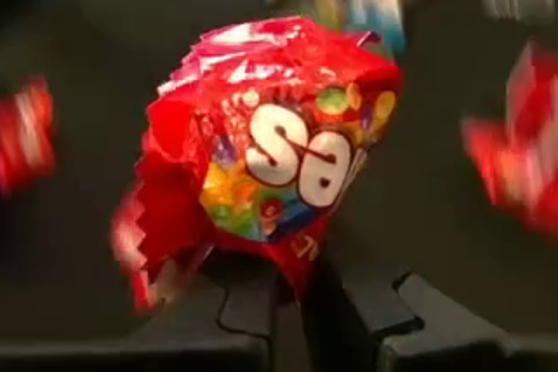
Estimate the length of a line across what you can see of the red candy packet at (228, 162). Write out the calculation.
Physical size ≈ 3.1 cm
Opposite edges: (150, 123), (327, 213)
Size in pixels = √((327 - 150)² + (213 - 123)²) = 199 px
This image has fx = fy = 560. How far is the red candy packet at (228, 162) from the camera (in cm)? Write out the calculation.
Distance = focal length · physical size / size in pixels = 560 · 3.1 / 199 = 8.7 cm
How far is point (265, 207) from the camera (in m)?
0.08
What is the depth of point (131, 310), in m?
0.43
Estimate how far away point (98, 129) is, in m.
0.50
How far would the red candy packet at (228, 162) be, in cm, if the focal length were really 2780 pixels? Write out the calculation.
Distance = focal length · physical size / size in pixels = 2780 · 3.1 / 199 = 43.3 cm
